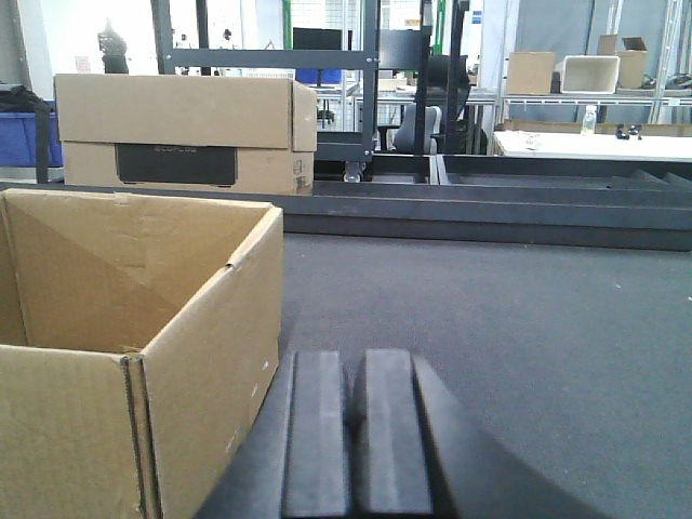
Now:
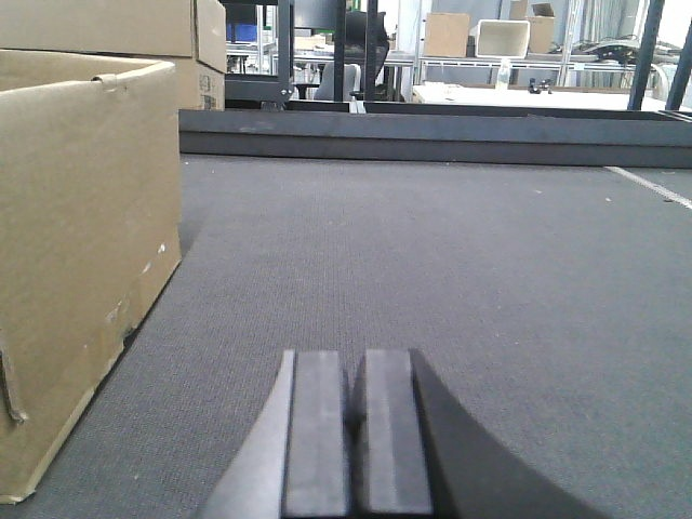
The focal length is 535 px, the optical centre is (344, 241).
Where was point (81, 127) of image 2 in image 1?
[219, 312]
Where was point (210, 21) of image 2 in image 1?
[303, 110]
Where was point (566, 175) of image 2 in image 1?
[647, 265]
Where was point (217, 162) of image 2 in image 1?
[307, 245]
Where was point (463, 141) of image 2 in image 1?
[541, 224]
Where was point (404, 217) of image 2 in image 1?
[480, 318]
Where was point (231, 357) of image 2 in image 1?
hidden
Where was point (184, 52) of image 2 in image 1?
[281, 145]
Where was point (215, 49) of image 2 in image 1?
[307, 133]
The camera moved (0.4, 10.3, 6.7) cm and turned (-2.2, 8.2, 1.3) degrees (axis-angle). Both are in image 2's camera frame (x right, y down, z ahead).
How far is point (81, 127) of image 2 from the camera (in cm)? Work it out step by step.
In image 1: (219, 312)
Lens distortion: small
With the camera's turn undone = (219, 312) rotated by (2.2, -8.2, -1.3) degrees = (137, 298)
Shift in y = 298 − 127 = 171 px
Pixels from centre = 298 − 241 = 57 px
Depth = (focal length × move down − pixels from centre × move ahead) / shift = (535 × 10.3 − 57 × 6.7) / 171 = (5510.5 − 381.9) / 171 = 5128.6 / 171 = 30.0 cm
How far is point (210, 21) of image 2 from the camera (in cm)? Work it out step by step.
In image 1: (303, 110)
Lens distortion: small
With the camera's turn undone = (303, 110) rotated by (2.2, -8.2, -1.3) degrees = (220, 87)
Shift in y = 87 − 21 = 66 px
Pixels from centre = 87 − 241 = -154 px
Depth = (focal length × move down − pixels from centre × move ahead) / shift = (535 × 10.3 − (-154) × 6.7) / 66 = (5510.5 − (-1031.8)) / 66 = 6542.3 / 66 = 99.1 cm
